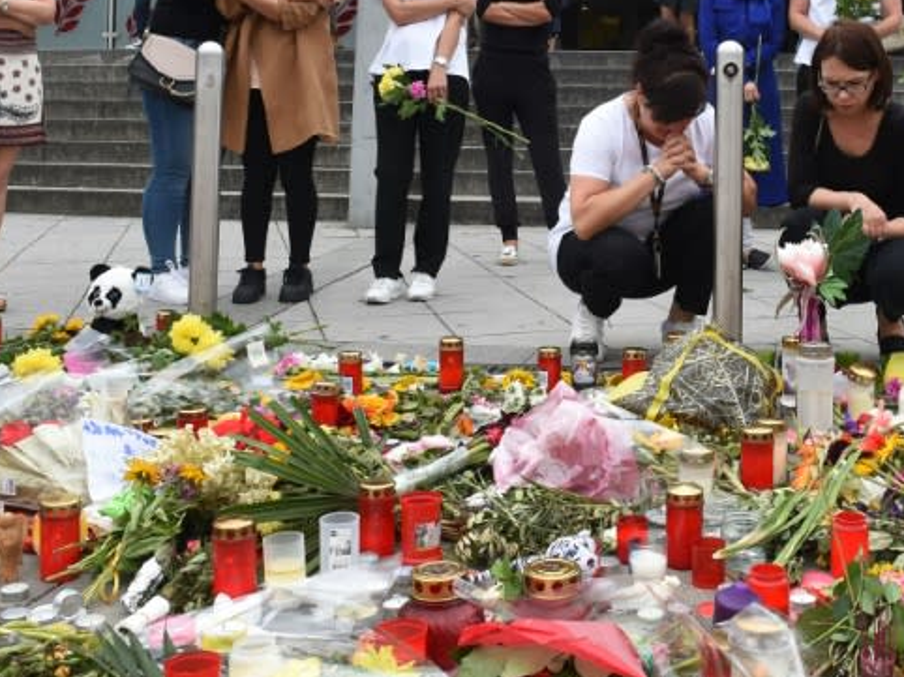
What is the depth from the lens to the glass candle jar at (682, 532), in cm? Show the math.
Opposite edges: (685, 483), (682, 571)
Real span parallel to the image plane ≈ 16.2 cm
Span in pixels = √((685 - 682)² + (571 - 483)²) = 88 px
Focal length ≈ 1210 px
Depth = focal length × real span / span in pixels = 1210 × 16.2 / 88 = 222.8 cm
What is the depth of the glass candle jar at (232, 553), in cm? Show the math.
Opposite edges: (235, 517), (235, 598)
Real span parallel to the image plane ≈ 13.7 cm
Span in pixels = 598 - 517 = 81 px
Depth = focal length × real span / span in pixels = 1210 × 13.7 / 81 = 204.7 cm
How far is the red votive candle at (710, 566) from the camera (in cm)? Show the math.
Opposite edges: (709, 535), (707, 590)
Real span parallel to the image plane ≈ 9.9 cm
Span in pixels = √((709 - 707)² + (590 - 535)²) = 55 px
Depth = focal length × real span / span in pixels = 1210 × 9.9 / 55 = 217.8 cm
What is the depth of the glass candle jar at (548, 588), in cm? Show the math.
Opposite edges: (516, 607), (590, 607)
Real span parallel to the image plane ≈ 11.2 cm
Span in pixels = 590 - 516 = 74 px
Depth = focal length × real span / span in pixels = 1210 × 11.2 / 74 = 183.1 cm
